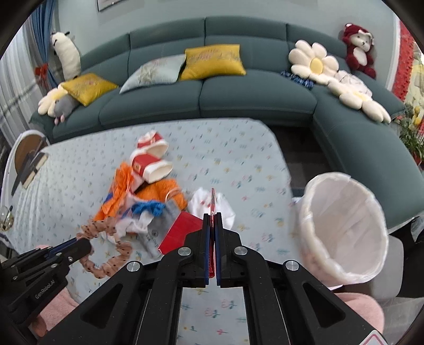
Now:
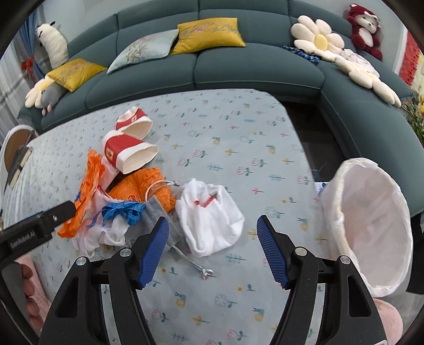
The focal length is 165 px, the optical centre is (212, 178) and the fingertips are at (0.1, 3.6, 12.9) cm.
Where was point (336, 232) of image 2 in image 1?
[304, 227]
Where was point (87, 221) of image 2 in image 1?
[119, 215]
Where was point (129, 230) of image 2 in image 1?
[152, 221]
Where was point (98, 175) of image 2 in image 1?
[129, 182]
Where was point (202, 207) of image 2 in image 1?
[206, 207]
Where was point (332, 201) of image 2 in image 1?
[302, 204]
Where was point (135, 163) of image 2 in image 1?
[157, 175]
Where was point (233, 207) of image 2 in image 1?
[228, 207]
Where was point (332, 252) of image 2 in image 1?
[303, 245]
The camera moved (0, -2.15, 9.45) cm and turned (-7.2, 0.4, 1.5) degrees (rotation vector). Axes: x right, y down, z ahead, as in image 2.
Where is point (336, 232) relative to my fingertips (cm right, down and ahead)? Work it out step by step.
Same point in image 1: (304, 227)
Lens distortion: too large to triangulate
Estimated depth: about 15.9 cm
Right of the camera: about 15.8 cm
Down from the camera: about 6.9 cm
Offset = (right, down, depth) - fingertips = (15.8, 6.9, 15.9) - (0.1, 3.6, 12.9) = (15.7, 3.3, 3.0) cm
Between the fingers? no
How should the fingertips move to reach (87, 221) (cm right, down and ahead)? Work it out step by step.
Same point in image 1: (119, 215)
Lens distortion: too large to triangulate
Estimated depth: about 17.1 cm
Right of the camera: about -17.0 cm
Down from the camera: about 5.9 cm
Offset = (right, down, depth) - fingertips = (-17.0, 5.9, 17.1) - (0.1, 3.6, 12.9) = (-17.1, 2.3, 4.2) cm
Between the fingers? no
